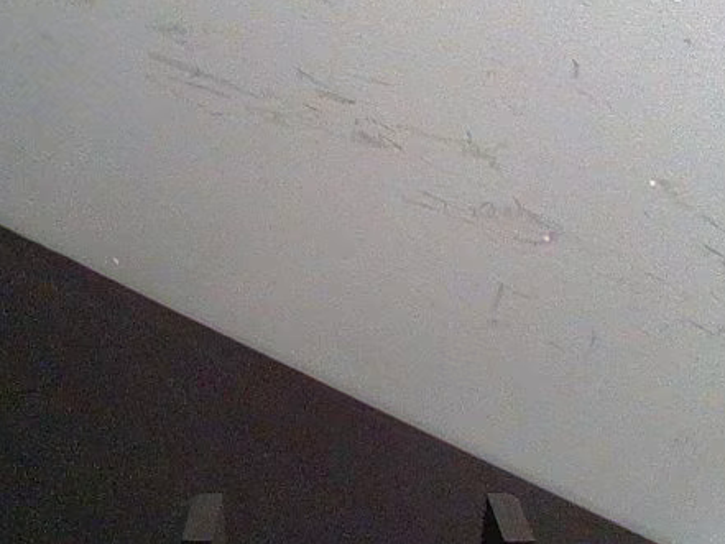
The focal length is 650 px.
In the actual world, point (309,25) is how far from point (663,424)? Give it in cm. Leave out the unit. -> 33
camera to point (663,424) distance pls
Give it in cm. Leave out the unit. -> 41
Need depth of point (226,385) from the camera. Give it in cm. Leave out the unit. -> 40
